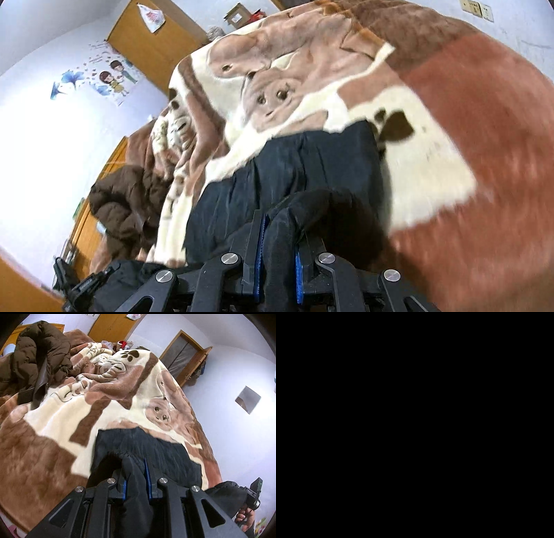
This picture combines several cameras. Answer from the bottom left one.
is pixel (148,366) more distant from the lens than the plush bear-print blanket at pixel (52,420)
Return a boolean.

true

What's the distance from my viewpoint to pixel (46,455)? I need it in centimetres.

I'd say 22.1 centimetres.

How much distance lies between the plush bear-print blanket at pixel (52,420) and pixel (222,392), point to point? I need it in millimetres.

roughly 2068 millimetres

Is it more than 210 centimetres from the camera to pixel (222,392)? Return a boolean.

false

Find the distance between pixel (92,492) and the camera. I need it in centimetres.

Looks like 6.5 centimetres.

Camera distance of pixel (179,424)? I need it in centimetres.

Depth: 76.7 centimetres.

